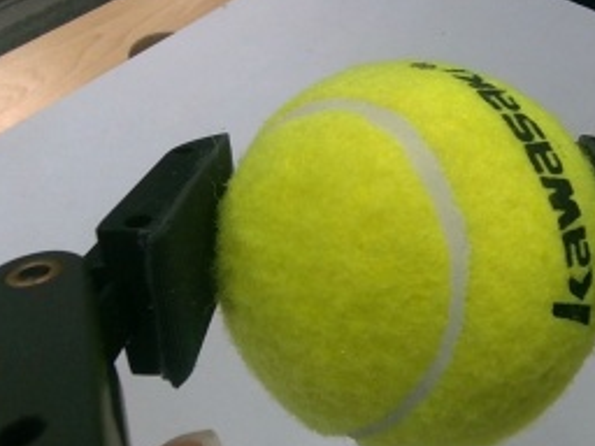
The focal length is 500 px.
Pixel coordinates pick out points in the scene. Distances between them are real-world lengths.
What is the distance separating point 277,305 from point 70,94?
0.32 m

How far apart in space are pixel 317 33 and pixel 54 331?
355 mm

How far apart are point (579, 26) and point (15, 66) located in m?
0.44

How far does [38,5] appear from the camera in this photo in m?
1.61

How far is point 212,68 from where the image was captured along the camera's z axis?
0.36 m

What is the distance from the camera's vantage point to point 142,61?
1.205ft

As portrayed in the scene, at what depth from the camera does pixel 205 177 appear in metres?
0.10

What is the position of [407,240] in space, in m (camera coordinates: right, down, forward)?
(0.016, 0.003, 0.072)

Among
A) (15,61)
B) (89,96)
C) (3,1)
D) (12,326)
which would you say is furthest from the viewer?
(3,1)

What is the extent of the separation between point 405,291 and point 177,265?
0.120ft

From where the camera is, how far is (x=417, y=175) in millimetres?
73

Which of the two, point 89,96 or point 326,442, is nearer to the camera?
point 326,442

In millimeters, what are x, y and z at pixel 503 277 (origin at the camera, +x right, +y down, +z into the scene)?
(30, 8, 70)

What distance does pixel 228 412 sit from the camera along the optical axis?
0.726ft

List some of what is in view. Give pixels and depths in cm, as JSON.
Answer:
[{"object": "ball", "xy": [412, 259], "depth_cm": 7.2}]

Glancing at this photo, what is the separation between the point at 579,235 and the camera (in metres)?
0.07

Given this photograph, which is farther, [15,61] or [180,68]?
[15,61]

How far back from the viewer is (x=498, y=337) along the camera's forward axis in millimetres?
71
